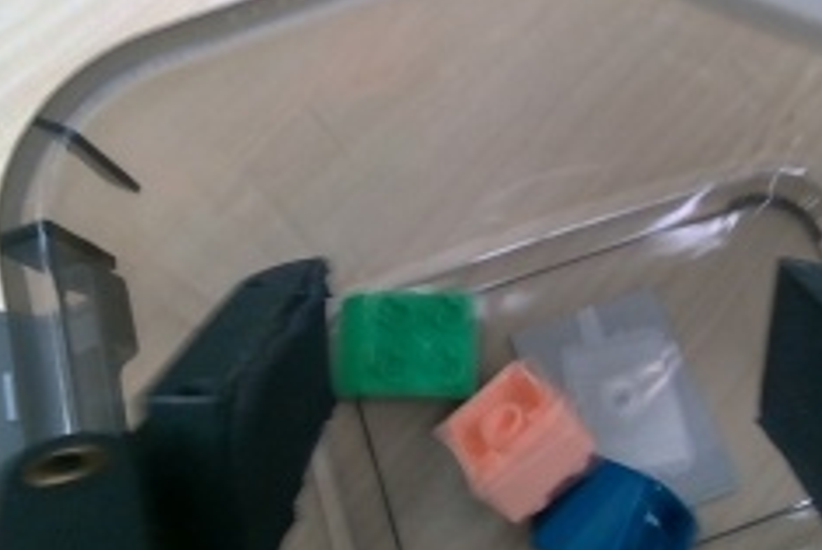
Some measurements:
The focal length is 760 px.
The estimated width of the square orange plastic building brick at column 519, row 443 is 4 cm.
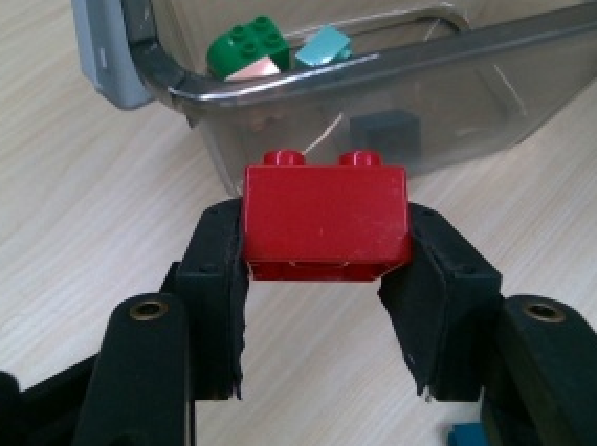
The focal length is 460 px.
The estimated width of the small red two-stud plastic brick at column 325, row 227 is 3 cm.
